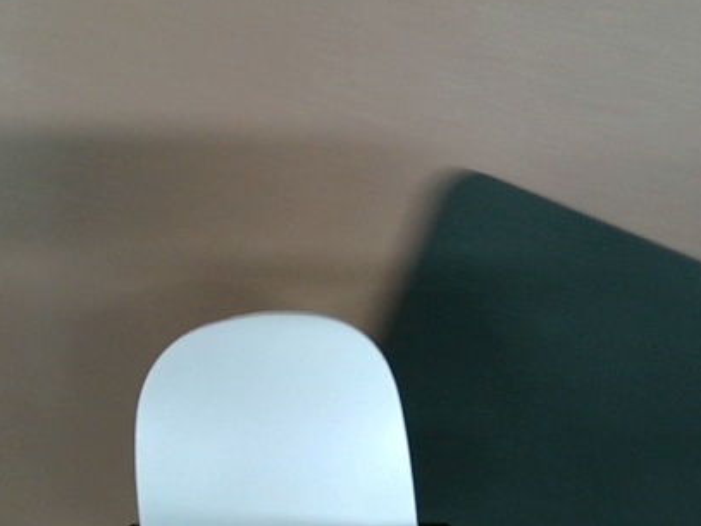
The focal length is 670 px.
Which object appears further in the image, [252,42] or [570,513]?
[570,513]

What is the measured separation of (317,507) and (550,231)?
99 mm

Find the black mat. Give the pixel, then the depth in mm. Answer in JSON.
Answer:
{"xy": [638, 450], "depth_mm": 201}

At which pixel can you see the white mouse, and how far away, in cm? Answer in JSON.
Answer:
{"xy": [278, 450], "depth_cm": 14.1}

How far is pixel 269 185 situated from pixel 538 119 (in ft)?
0.24

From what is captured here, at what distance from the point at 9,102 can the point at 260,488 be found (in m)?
0.12

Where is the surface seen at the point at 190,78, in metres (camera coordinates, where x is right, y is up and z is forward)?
(-0.042, 0.048, 0.177)

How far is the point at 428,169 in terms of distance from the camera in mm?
183

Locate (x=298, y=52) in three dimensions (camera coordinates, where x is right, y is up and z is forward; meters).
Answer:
(-0.014, 0.054, 0.176)

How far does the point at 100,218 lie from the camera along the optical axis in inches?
7.25

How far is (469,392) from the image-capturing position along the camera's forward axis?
0.647 feet

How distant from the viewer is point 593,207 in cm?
18.6

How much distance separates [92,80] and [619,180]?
144mm

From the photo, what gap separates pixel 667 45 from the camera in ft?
0.58

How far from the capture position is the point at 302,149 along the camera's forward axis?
18.1 cm

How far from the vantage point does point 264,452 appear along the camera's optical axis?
5.55 inches

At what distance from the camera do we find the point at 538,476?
203mm
